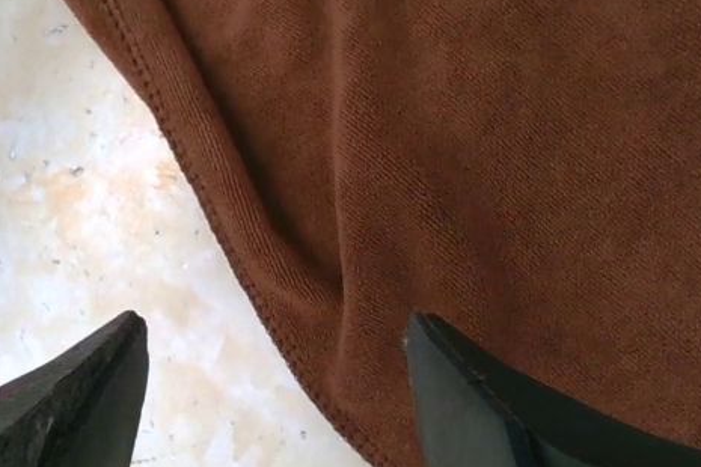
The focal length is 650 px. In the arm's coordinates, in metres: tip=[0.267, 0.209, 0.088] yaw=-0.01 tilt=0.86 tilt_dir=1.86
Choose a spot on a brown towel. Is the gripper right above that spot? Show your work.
Brown towel: at (540, 95)
Where the gripper would land: (346, 289)
Offset right in the image ≈ 0.056 m
Offset up in the image ≈ 0.059 m
Image right, in the arm's axes = (cos(yaw), sin(yaw)) = (cos(-0.01), sin(-0.01)) = (1.000, -0.010)
Image up, in the arm's axes = (-sin(yaw), cos(yaw)) = (0.010, 1.000)
Move = offset right × image right + offset up × image up = 0.056 × (1.000, -0.010) + 0.059 × (0.010, 1.000) = (0.057, 0.058) m
Target = tip + move = (0.267, 0.209) + (0.057, 0.058) = (0.324, 0.267) m
Length of the move = √(0.057² + 0.058²) = 0.081 m
Lined up (within 0.02 m)? 0.081 ≥ 0.02, so no
